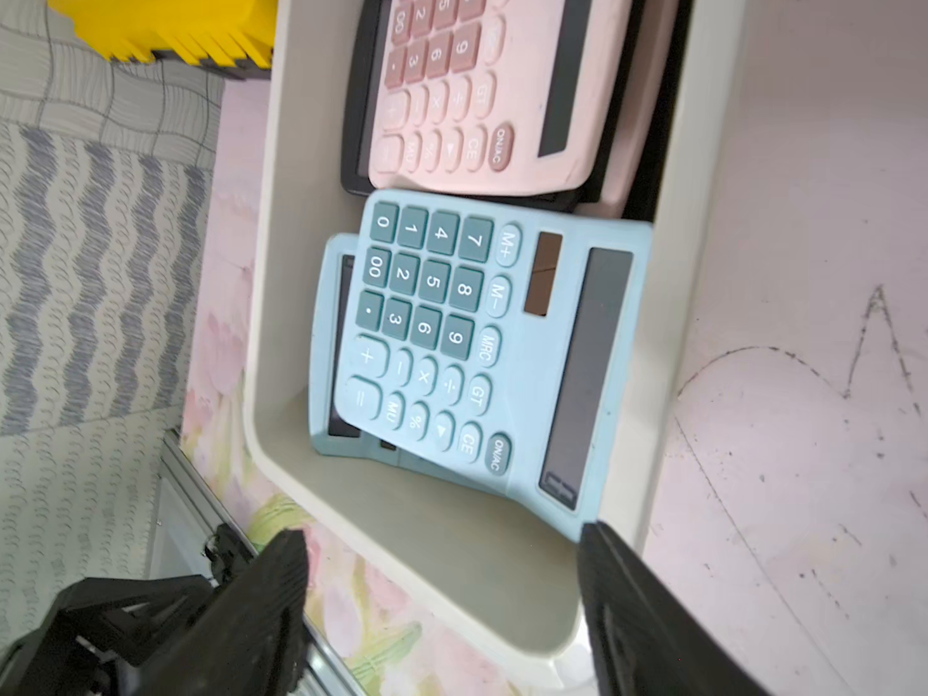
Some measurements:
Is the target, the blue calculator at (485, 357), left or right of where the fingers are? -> My answer: right.
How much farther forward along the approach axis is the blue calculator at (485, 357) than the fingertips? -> Around 10.0 cm to go.
